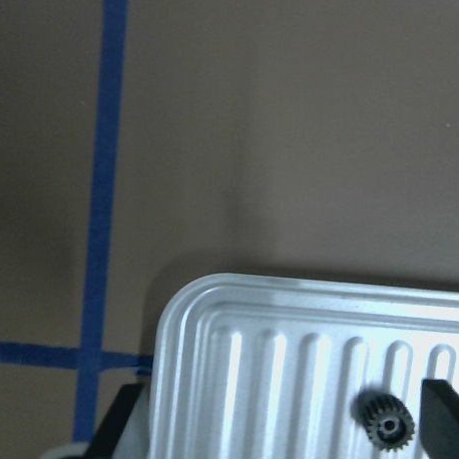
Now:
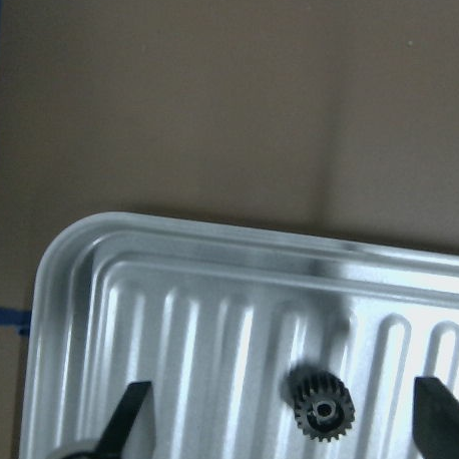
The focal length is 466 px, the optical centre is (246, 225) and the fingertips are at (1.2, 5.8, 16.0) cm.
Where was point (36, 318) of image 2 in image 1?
[156, 360]
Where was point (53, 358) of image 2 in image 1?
[166, 393]
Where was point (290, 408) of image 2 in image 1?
[360, 425]
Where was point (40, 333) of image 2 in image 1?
[159, 373]
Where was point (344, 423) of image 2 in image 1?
[406, 435]
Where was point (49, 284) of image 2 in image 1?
[165, 332]
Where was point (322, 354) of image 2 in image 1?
[384, 379]
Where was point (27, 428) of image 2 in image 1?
[149, 453]
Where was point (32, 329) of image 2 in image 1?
[153, 370]
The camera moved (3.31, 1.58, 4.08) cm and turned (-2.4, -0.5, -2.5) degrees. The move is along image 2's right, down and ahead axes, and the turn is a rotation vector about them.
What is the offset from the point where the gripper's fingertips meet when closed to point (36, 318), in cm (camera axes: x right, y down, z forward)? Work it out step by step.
Same point in image 1: (156, 360)
Lens distortion: small
Corrected for the turn = (156, 360) rotated by (2.4, 0.5, 2.5) degrees = (156, 335)
Disparity in x = 156 - 36 = 120 px
Pixels from centre = 156 - 246 = -90 px
Depth = (focal length · move right - pixels from centre · move ahead) / disparity = (466 · 3.31 - (-90) · 4.08) / 120 = (1542.46 - (-367.2)) / 120 = 1909.66 / 120 = 15.9 cm
Right of the camera = (x - centre x) · depth / focal length = (36 - 246) · 15.9 / 466 = -7.2 cm
Down from the camera = (y - centre y) · depth / focal length = (318 - 225) · 15.9 / 466 = 3.2 cm
Offset = (right, down, depth) - fingertips = (-7.2, 3.2, 15.9) - (1.2, 5.8, 16.0) = (-8.4, -2.6, -0.1) cm
Between the fingers? no
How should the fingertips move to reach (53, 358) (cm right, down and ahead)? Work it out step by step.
Same point in image 1: (166, 393)
Lens distortion: small
Corrected for the turn = (166, 393) rotated by (2.4, 0.5, 2.5) degrees = (165, 368)
Disparity in x = 165 - 53 = 112 px
Pixels from centre = 165 - 246 = -81 px
Depth = (focal length · move right - pixels from centre · move ahead) / disparity = (466 · 3.31 - (-81) · 4.08) / 112 = (1542.46 - (-330.48)) / 112 = 1872.94 / 112 = 16.7 cm
Right of the camera = (x - centre x) · depth / focal length = (53 - 246) · 16.7 / 466 = -6.9 cm
Down from the camera = (y - centre y) · depth / focal length = (358 - 225) · 16.7 / 466 = 4.8 cm
Offset = (right, down, depth) - fingertips = (-6.9, 4.8, 16.7) - (1.2, 5.8, 16.0) = (-8.1, -1.0, 0.7) cm
Between the fingers? no
